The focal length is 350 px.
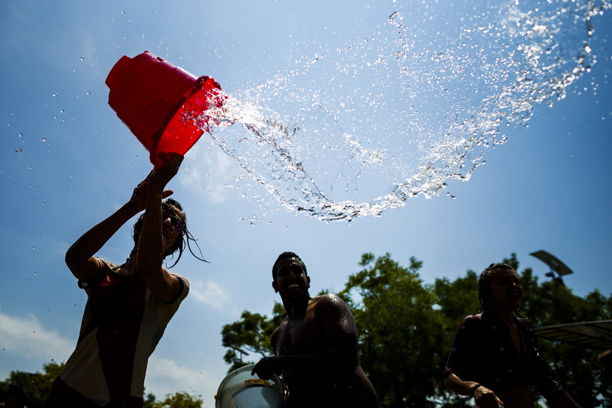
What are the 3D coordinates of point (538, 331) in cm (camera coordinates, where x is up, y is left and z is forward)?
(-313, -569, 849)

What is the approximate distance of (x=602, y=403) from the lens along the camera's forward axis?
1595 centimetres

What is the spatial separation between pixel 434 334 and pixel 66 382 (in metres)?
18.2

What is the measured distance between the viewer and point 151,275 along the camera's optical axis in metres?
1.78

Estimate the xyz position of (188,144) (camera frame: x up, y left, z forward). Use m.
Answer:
(0.38, 0.75, 2.22)

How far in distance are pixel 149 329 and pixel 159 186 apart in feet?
2.55

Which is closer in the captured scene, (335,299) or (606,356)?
(335,299)

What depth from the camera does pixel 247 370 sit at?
7.91 feet

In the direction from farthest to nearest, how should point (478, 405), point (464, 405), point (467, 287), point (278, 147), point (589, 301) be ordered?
point (467, 287) → point (589, 301) → point (464, 405) → point (278, 147) → point (478, 405)

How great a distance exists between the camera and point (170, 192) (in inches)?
89.4

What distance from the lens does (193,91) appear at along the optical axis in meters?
1.93

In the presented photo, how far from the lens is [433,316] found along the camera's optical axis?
687 inches

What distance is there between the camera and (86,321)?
1859 mm

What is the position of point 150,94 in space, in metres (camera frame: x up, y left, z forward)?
(0.66, 0.93, 2.09)

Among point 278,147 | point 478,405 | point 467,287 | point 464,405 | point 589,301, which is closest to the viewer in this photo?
point 478,405

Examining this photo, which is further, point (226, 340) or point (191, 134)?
point (226, 340)

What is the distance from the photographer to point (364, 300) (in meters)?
17.8

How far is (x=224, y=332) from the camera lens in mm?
21281

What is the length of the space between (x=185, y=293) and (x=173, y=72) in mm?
1331

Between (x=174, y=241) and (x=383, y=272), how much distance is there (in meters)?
18.4

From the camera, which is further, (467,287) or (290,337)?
(467,287)

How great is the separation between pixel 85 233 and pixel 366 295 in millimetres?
17611

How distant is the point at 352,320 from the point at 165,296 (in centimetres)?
117
